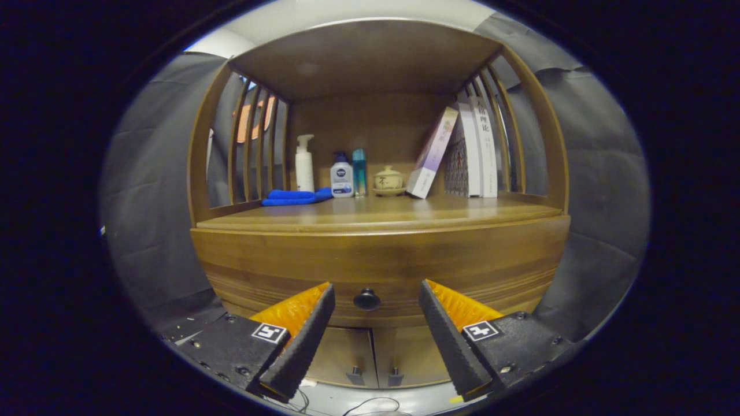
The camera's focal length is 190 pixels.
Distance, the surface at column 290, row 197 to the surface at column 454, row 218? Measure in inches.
Close to 13.2 in.
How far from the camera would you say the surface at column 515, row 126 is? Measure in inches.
Around 8.7 in.
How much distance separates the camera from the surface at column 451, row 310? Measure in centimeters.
Looks like 9.2 cm.
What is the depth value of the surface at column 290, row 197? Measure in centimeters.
Estimated at 37.6 cm.
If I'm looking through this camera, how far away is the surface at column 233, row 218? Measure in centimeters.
That's 22.0 cm.
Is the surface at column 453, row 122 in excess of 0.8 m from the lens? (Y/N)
N
